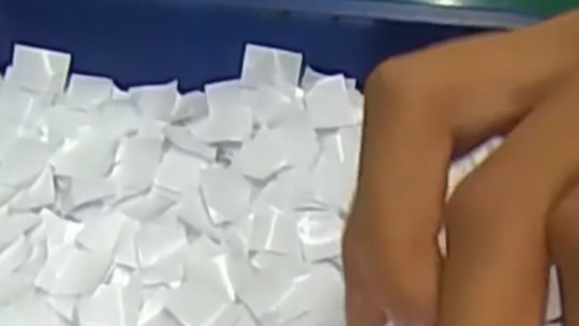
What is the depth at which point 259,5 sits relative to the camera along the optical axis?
12.16 inches

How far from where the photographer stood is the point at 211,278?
0.868 ft

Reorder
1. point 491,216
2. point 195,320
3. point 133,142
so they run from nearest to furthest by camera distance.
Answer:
point 491,216
point 195,320
point 133,142

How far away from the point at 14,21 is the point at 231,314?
14.3cm

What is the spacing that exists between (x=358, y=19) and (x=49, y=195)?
12.0cm

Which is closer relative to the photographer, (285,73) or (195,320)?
(195,320)

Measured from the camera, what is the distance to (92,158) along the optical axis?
30.1 centimetres

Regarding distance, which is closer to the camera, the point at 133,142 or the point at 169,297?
the point at 169,297

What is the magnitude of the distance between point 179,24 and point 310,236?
9.7 centimetres

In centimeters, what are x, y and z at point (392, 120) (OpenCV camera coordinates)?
(1.8, -0.8, 15.5)

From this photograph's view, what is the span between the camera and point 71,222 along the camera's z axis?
0.925 ft

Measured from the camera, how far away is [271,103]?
312mm

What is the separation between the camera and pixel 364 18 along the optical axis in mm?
307

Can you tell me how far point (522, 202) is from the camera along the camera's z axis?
139 millimetres

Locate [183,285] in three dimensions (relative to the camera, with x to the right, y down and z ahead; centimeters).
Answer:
(-3.0, 3.5, 26.0)

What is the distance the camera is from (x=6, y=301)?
0.265 m

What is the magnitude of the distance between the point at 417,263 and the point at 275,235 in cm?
12.3

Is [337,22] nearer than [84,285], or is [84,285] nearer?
[84,285]

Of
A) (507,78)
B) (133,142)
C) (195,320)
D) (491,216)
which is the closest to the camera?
(491,216)

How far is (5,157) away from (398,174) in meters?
0.189

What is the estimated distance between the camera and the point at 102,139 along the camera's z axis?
30.6cm

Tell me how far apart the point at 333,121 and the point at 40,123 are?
0.102 m

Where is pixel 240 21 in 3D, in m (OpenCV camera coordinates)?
(-0.017, -0.050, 0.313)
